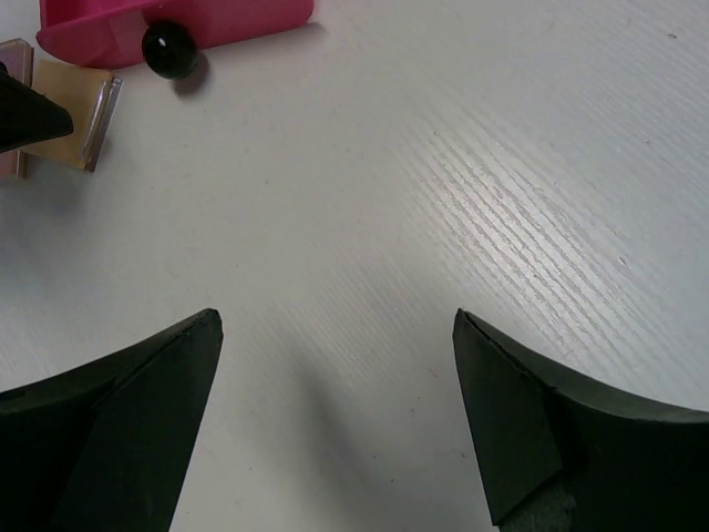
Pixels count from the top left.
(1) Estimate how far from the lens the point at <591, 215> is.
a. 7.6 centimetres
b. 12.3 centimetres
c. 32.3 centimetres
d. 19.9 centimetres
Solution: d
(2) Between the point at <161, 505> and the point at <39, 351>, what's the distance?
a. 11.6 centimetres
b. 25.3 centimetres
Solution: b
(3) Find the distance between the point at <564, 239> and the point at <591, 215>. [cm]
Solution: 1.6 centimetres
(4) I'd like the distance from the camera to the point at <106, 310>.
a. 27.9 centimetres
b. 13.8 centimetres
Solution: a
